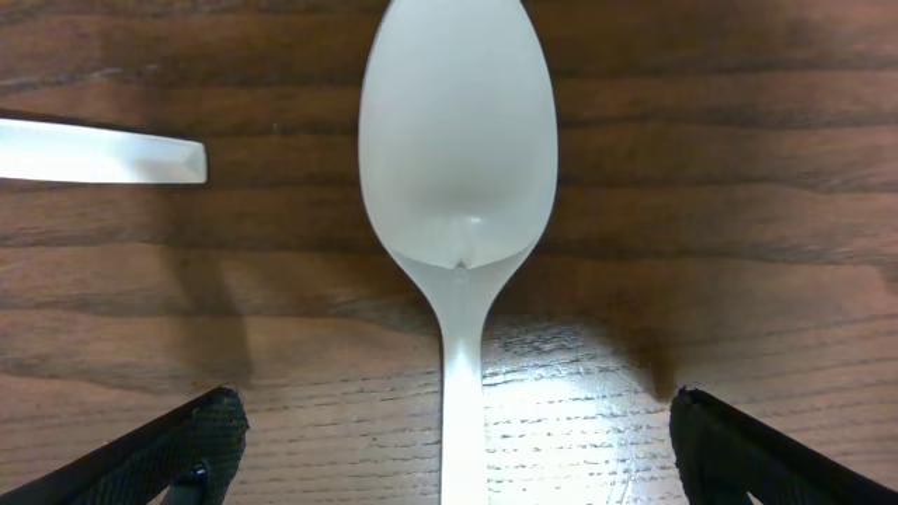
For the TCP to aim directly at the white plastic spoon at 456,121, the required in-plane correction is 0 inches to the right and 2 inches up.
